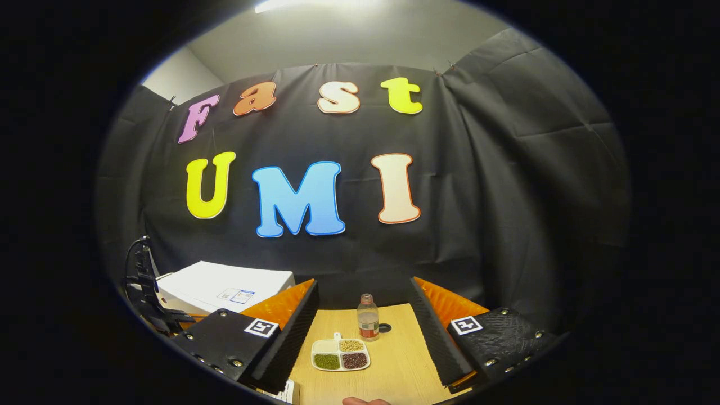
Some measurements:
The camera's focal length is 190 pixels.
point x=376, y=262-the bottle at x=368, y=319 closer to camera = The bottle at x=368, y=319
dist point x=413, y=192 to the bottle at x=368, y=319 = 54.0 cm
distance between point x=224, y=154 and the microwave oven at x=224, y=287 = 59.8 cm
